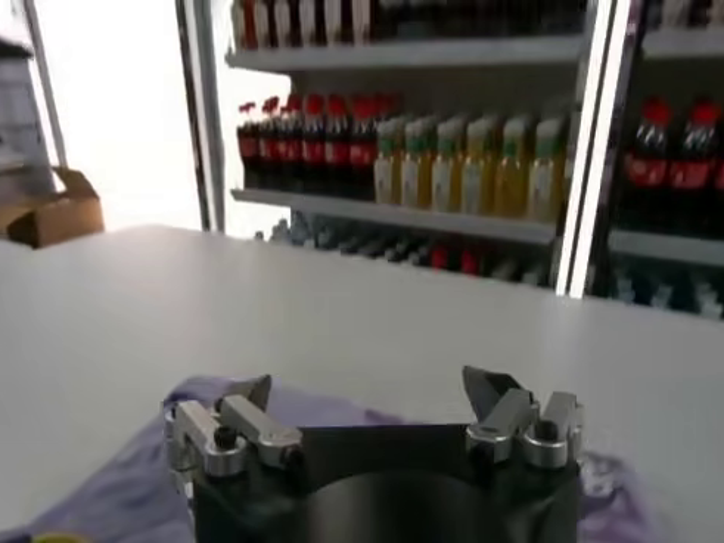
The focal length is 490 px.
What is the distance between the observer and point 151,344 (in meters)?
0.393

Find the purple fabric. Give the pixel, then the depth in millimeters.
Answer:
(117, 489), 262 millimeters

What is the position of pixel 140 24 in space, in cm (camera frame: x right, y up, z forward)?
(-98.0, 109.2, 215.5)

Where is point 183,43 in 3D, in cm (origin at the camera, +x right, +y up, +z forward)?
(-44.3, 56.5, 121.0)

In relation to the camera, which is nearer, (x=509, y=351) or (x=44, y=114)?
(x=509, y=351)

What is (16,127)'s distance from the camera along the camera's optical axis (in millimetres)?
2726

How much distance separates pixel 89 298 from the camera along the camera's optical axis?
47.1 cm

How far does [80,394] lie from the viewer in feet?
1.112

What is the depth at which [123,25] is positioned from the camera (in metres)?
2.211

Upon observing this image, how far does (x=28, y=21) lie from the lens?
2514 millimetres

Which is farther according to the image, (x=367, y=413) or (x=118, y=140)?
(x=118, y=140)

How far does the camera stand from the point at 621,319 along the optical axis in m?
0.408

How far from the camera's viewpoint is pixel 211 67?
122.1 centimetres

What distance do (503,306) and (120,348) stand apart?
325 millimetres

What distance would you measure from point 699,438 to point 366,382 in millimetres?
205

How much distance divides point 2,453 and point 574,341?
0.397 metres

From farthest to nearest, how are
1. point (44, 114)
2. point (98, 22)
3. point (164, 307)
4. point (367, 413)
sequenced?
point (44, 114) → point (98, 22) → point (164, 307) → point (367, 413)

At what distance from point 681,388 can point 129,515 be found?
0.347 metres
